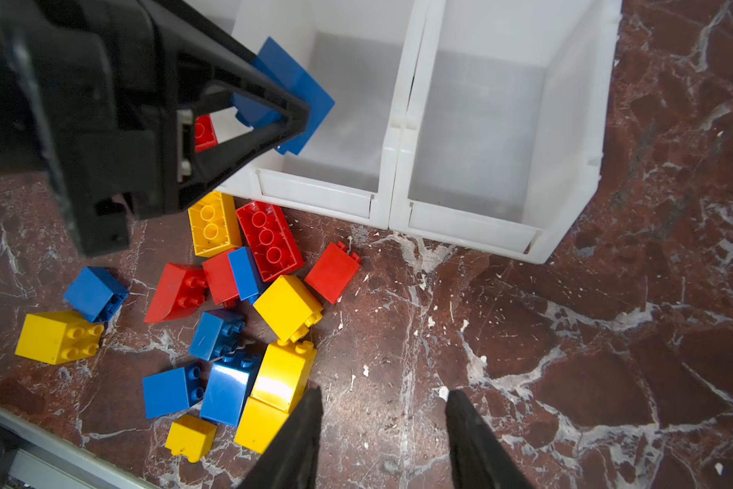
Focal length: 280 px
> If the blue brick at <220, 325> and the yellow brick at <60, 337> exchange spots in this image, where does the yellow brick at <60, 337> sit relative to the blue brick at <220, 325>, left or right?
Right
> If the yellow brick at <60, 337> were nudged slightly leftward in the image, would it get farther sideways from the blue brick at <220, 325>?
Yes
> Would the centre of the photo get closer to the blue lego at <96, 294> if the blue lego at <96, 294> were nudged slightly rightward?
Yes
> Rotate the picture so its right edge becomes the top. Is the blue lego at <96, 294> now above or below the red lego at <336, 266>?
Below
